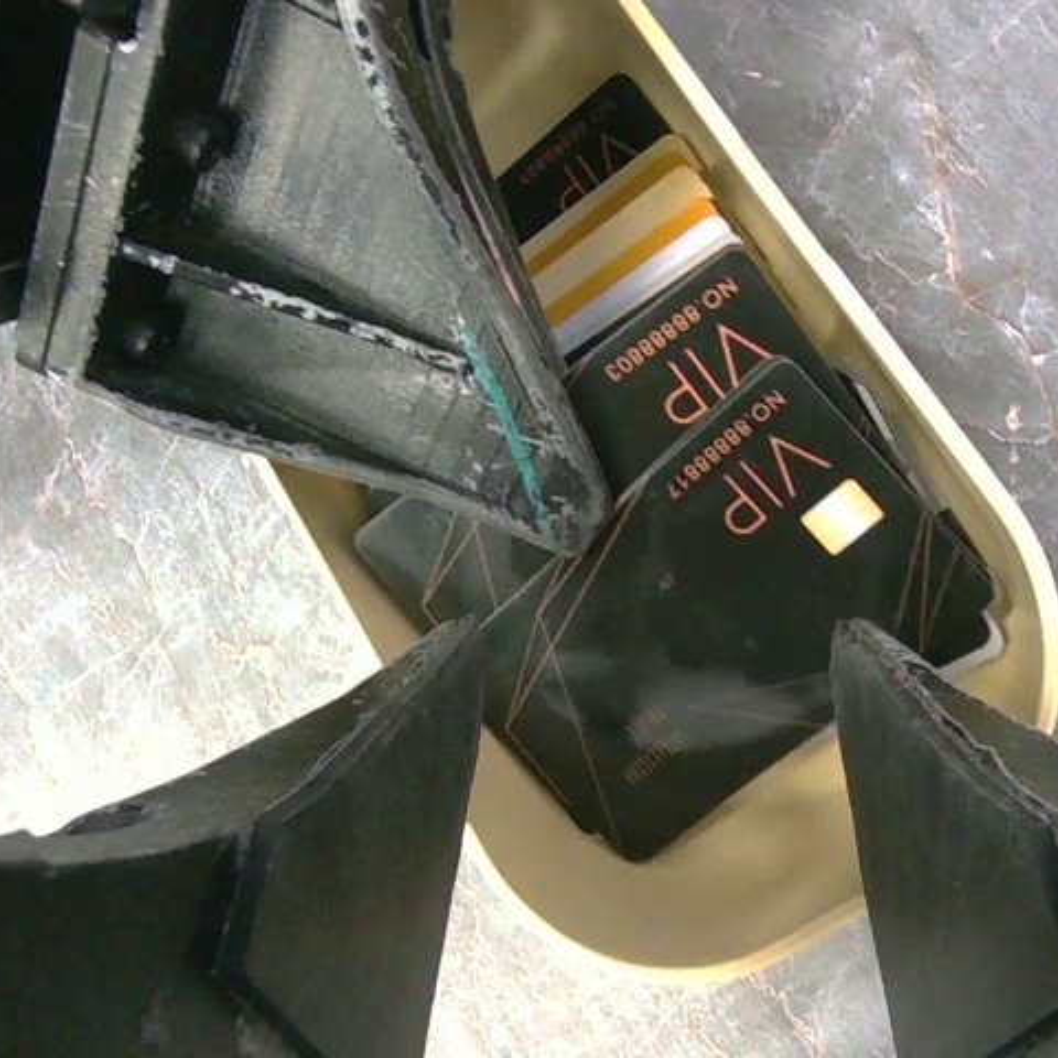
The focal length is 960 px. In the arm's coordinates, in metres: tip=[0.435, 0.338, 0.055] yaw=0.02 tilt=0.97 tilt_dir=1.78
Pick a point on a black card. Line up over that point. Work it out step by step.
Black card: pixel (660, 644)
Where the gripper would land: (678, 634)
Gap right in the image ≈ -0.004 m
Gap up in the image ≈ -0.002 m
Image right, in the arm's axes = (cos(yaw), sin(yaw)) = (cos(0.02), sin(0.02)) = (1.000, 0.020)
Image up, in the arm's axes = (-sin(yaw), cos(yaw)) = (-0.020, 1.000)
Move = gap right · image right + gap up · image up = -0.004 · (1.000, 0.020) + (-0.002) · (-0.020, 1.000) = (-0.004, -0.002) m
Goal = tip + move = (0.435, 0.338) + (-0.004, -0.002) = (0.431, 0.336) m
Distance to move = √((-0.004)² + (-0.002)²) = 0.004 m
Lined up before the move (within 0.02 m)? 0.004 < 0.02, so yes
